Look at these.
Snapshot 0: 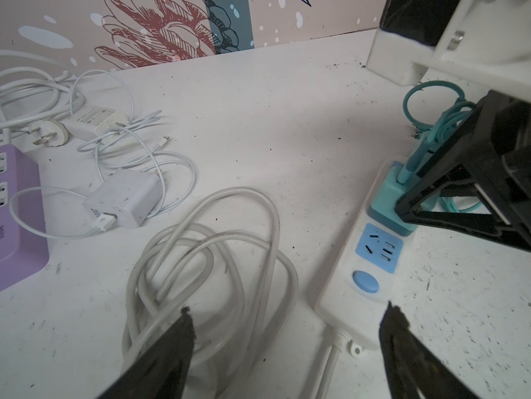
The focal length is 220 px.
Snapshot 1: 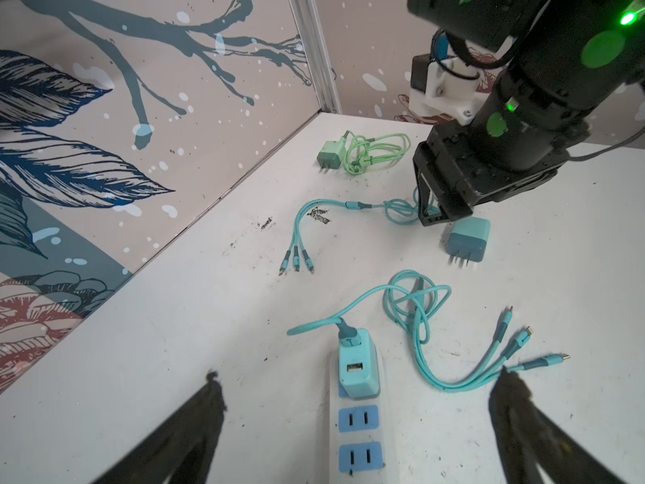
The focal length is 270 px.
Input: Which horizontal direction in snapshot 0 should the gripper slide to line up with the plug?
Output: left
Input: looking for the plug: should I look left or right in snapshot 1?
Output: right
